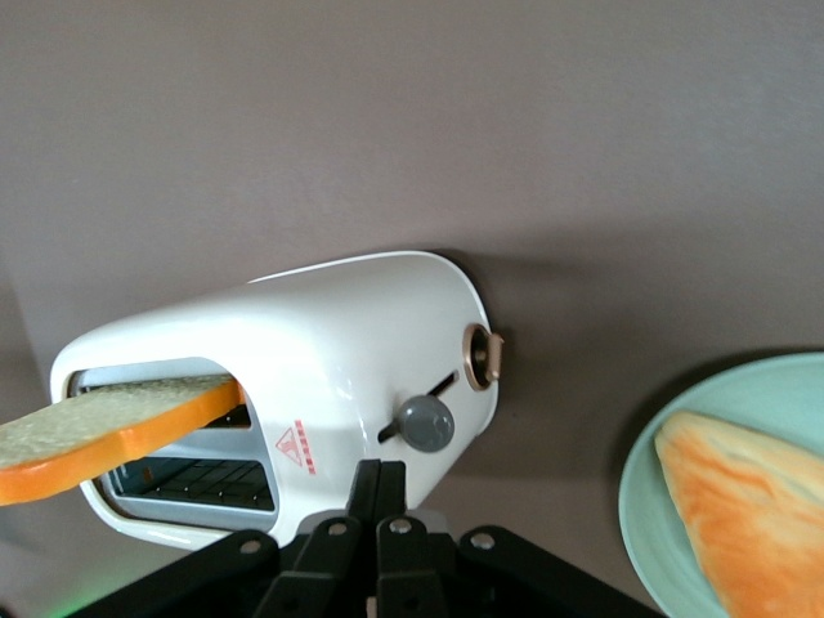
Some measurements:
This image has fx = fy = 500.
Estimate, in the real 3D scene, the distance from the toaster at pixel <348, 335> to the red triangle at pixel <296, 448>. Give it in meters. 0.051 meters
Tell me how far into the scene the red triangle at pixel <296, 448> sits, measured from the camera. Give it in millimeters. 202 millimeters
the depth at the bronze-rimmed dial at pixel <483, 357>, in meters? 0.284 meters
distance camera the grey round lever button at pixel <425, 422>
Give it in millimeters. 195 millimeters
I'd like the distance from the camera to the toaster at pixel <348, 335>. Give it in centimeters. 20.3 centimeters
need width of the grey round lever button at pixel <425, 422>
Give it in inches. 0.9 inches
